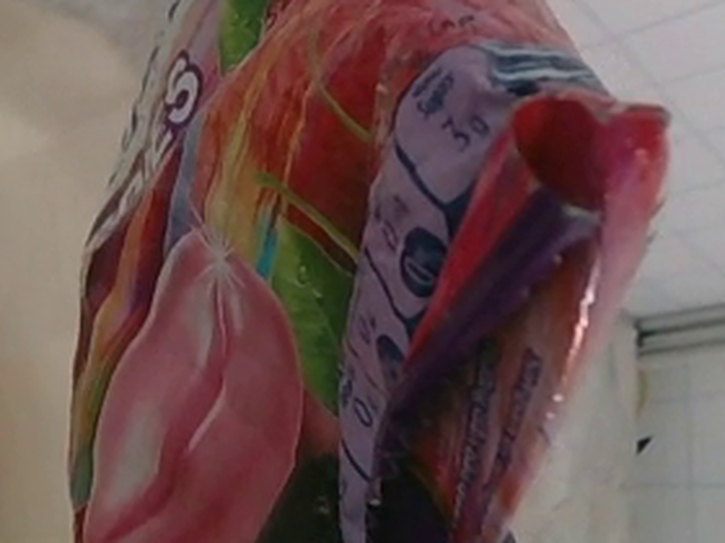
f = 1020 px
<question>Depth estimate for the surface at <156, 539>, please. A rough figure will do.</question>
<answer>12 centimetres.</answer>
<question>Which of the two, the bag at <280, 231> or the surface at <653, 508>, is further from the camera?</question>
<answer>The surface at <653, 508>.</answer>
<question>Compared to the purple packet at <317, 308>, how much farther from the lens is the surface at <177, 71>? A rough figure will do.</question>
<answer>5 centimetres.</answer>
<question>How far off is the purple packet at <317, 308> from the surface at <244, 228>? A rough figure will do.</question>
<answer>2 centimetres.</answer>
<question>Estimate the true distance between the bag at <280, 231> and the surface at <653, 508>. A rough figure will do.</question>
<answer>99 centimetres.</answer>
<question>I'm wondering how far the surface at <671, 81> is from the surface at <156, 539>. A rough figure will do.</question>
<answer>64 centimetres.</answer>
<question>How far is it from the surface at <433, 40> over to the surface at <177, 71>? A rough figure will do.</question>
<answer>7 centimetres.</answer>
